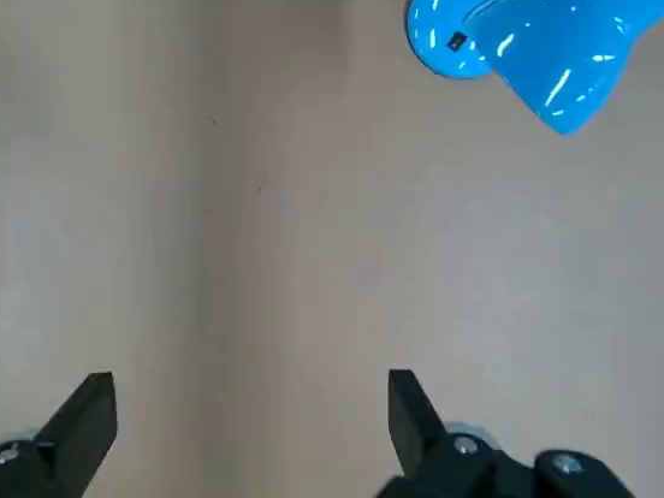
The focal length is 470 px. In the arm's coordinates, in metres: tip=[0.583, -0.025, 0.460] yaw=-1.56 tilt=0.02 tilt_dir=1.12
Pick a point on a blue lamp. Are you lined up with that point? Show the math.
Blue lamp: pixel (557, 35)
Spot straight below the gripper: (283, 216)
Offset right in the image ≈ 0.164 m
Offset up in the image ≈ 0.141 m
Image right, in the arm's axes = (cos(yaw), sin(yaw)) = (cos(-1.56), sin(-1.56)) = (0.011, -1.000)
Image up, in the arm's axes = (-sin(yaw), cos(yaw)) = (1.000, 0.011)
Move = offset right × image right + offset up × image up = 0.164 × (0.011, -1.000) + 0.141 × (1.000, 0.011) = (0.143, -0.162) m
New position = tip + move = (0.583, -0.025) + (0.143, -0.162) = (0.726, -0.187) m
Distance to move = √(0.143² + (-0.162)²) = 0.216 m
Lined up (within 0.02 m)? 0.216 ≥ 0.02, so no
